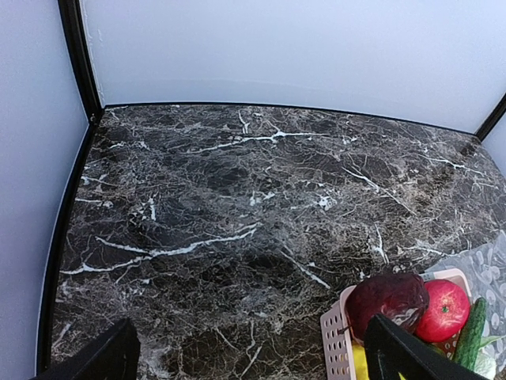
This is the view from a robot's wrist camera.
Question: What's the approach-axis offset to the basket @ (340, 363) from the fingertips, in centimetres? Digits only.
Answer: 8

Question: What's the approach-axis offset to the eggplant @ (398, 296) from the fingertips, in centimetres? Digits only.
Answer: 8

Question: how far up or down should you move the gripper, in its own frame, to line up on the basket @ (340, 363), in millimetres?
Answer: down 175

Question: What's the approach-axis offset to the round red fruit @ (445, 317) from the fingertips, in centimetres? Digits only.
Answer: 8

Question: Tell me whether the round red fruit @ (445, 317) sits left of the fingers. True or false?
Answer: False.

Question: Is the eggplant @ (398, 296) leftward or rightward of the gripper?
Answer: right

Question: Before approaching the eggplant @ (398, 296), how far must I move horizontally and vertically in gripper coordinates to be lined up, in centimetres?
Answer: right 13, then down 8

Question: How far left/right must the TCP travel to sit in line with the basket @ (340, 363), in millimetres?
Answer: right 96

